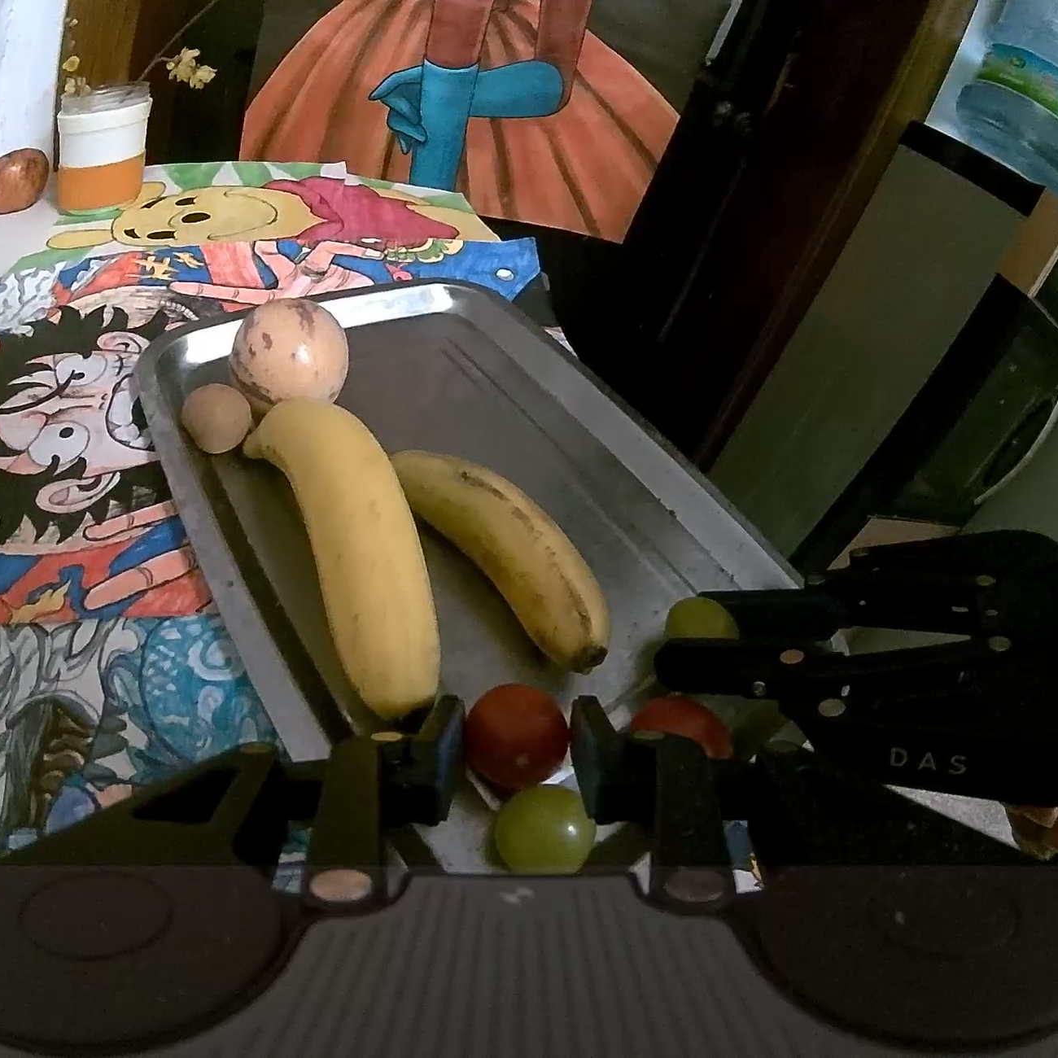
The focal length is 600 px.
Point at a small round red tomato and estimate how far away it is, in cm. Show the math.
Location: (515, 736)
Edges: (490, 689), (537, 783)
Size in the image = sqrt((537 - 490)**2 + (783 - 689)**2) = 105 px
Actual size ~ 2.7 cm
Distance = focal length * actual size / size in the image = 600 * 2.7 / 105 = 15.4 cm
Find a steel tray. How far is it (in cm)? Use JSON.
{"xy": [619, 455], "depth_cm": 27.8}
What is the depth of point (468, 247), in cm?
35.5
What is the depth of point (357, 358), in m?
0.28
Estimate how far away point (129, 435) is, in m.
0.21
